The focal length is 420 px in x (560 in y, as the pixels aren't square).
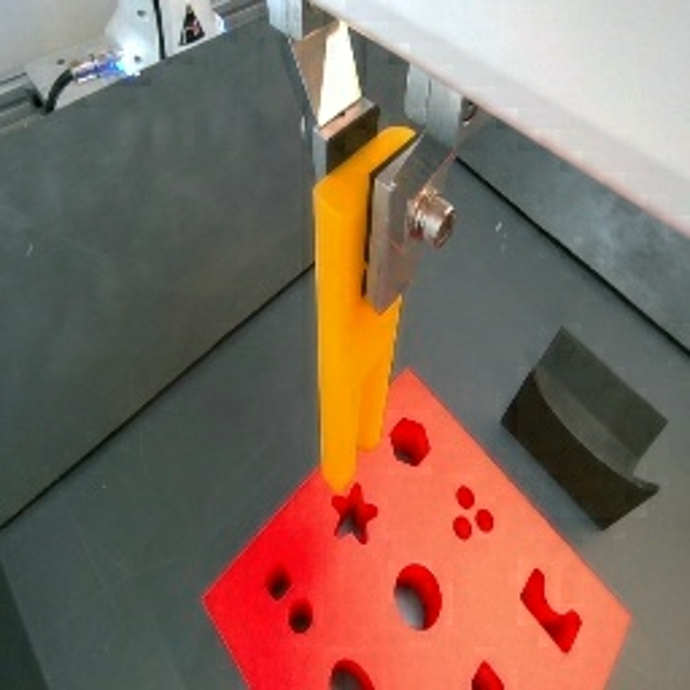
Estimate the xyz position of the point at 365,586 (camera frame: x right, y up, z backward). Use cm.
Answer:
(2.1, -13.3, -31.3)

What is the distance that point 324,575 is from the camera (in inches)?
12.41

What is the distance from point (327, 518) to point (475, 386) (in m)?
0.21

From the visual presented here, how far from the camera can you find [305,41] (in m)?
0.12

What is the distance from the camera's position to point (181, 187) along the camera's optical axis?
0.42 m

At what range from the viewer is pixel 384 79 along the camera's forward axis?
21.40 inches

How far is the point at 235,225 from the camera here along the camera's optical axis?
45.0 centimetres

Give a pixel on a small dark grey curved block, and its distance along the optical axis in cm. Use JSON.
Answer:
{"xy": [586, 419], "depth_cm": 44.2}

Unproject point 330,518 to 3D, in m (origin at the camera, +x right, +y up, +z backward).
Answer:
(-0.005, -0.101, -0.334)

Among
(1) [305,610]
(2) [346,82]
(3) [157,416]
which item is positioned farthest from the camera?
(3) [157,416]

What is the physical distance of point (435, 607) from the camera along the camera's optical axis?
323mm

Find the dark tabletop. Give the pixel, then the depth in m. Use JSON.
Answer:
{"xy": [136, 300], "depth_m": 0.398}

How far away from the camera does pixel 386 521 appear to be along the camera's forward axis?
336 millimetres

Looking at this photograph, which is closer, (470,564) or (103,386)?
(470,564)

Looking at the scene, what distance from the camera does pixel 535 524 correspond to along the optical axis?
1.123 ft

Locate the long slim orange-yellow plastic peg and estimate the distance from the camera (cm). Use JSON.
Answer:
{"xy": [351, 338], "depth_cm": 15.6}

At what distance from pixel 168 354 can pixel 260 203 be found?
0.511 ft

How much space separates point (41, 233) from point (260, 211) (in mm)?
203

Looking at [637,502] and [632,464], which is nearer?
[637,502]

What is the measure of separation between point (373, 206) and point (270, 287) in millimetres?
368
